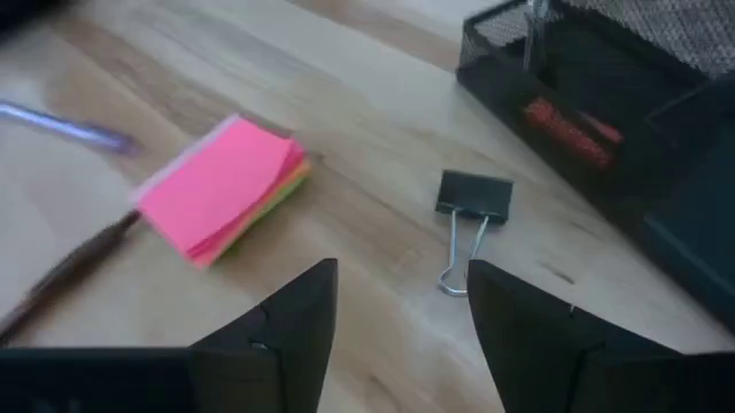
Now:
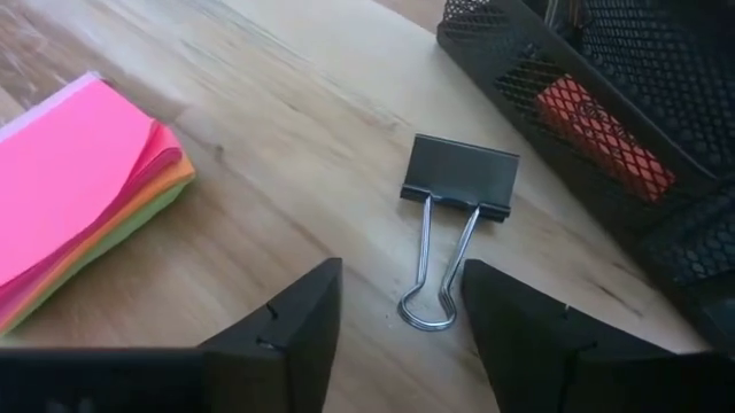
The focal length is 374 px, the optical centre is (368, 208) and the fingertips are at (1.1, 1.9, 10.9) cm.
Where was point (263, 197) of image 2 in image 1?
[352, 183]
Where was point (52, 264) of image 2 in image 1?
[233, 227]
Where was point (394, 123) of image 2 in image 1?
[431, 134]
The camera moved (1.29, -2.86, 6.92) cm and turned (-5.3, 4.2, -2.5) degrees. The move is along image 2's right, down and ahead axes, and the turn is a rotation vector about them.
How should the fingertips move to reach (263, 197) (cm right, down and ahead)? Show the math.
Same point in image 1: (352, 183)
Lens distortion: small
Corrected for the turn = (352, 183) rotated by (5.3, -4.2, 2.5) degrees = (326, 146)
Parallax in x = 326 − 263 = 63 px
Pixels from centre = 326 − 368 = -42 px
Depth = (focal length × move right − pixels from centre × move ahead) ÷ parallax = (374 × 1.29 − (-42) × 6.92) ÷ 63 = (482.46 − (-290.64)) ÷ 63 = 773.1 ÷ 63 = 12.3 cm
Right of the camera = (x − centre x) × depth ÷ focal length = (263 − 368) × 12.3 ÷ 374 = -3.5 cm
Down from the camera = (y − centre y) × depth ÷ focal length = (197 − 208) × 12.3 ÷ 374 = -0.4 cm
Offset = (right, down, depth) − fingertips = (-3.5, -0.4, 12.3) − (1.1, 1.9, 10.9) = (-4.6, -2.3, 1.4) cm
Would closing now pinch that exact spot? no
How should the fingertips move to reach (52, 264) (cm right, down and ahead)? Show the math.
Same point in image 1: (233, 227)
Lens distortion: small
Corrected for the turn = (233, 227) rotated by (5.3, -4.2, 2.5) degrees = (201, 186)
Parallax in x = 201 − 52 = 149 px
Pixels from centre = 201 − 368 = -167 px
Depth = (focal length × move right − pixels from centre × move ahead) ÷ parallax = (374 × 1.29 − (-167) × 6.92) ÷ 149 = (482.46 − (-1155.64)) ÷ 149 = 1638.1 ÷ 149 = 11.0 cm
Right of the camera = (x − centre x) × depth ÷ focal length = (52 − 368) × 11.0 ÷ 374 = -9.3 cm
Down from the camera = (y − centre y) × depth ÷ focal length = (264 − 208) × 11.0 ÷ 374 = 1.6 cm
Offset = (right, down, depth) − fingertips = (-9.3, 1.6, 11.0) − (1.1, 1.9, 10.9) = (-10.4, -0.3, 0.1) cm
Would closing now pinch that exact spot? no
